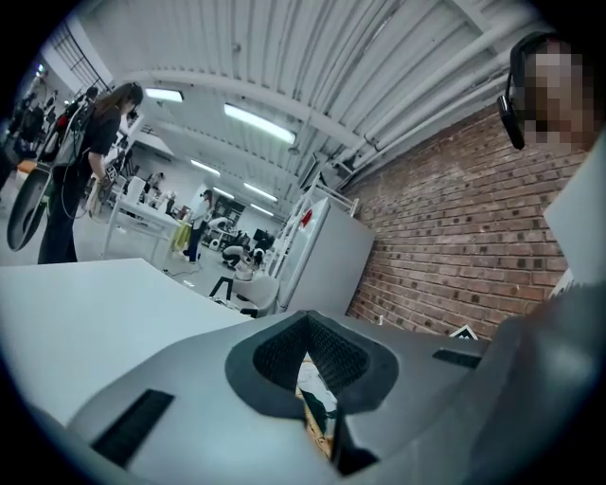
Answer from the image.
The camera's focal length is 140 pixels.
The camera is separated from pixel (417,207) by 3 feet.
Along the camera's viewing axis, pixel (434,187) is 3 feet out.
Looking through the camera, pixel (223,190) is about 13 feet away.
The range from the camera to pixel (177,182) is 11 feet.
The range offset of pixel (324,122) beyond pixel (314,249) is 2 feet.
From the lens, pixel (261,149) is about 10 feet away.
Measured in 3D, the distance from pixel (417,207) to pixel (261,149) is 11 feet.
